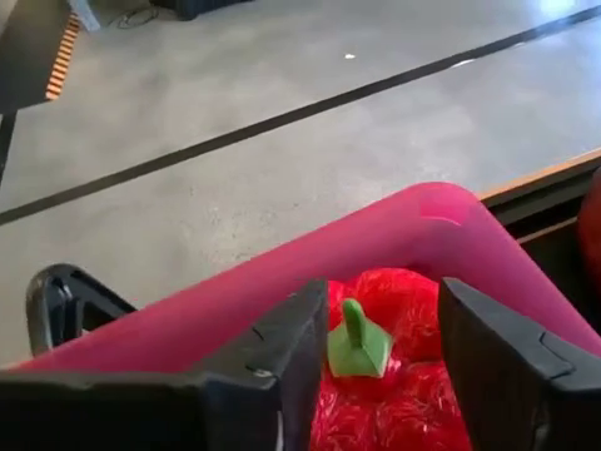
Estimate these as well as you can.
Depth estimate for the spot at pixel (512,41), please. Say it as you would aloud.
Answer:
One hundred sixty-four centimetres
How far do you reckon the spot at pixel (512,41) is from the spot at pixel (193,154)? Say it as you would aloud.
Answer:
One hundred forty-one centimetres
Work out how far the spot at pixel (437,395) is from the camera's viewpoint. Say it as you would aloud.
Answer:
Eleven centimetres
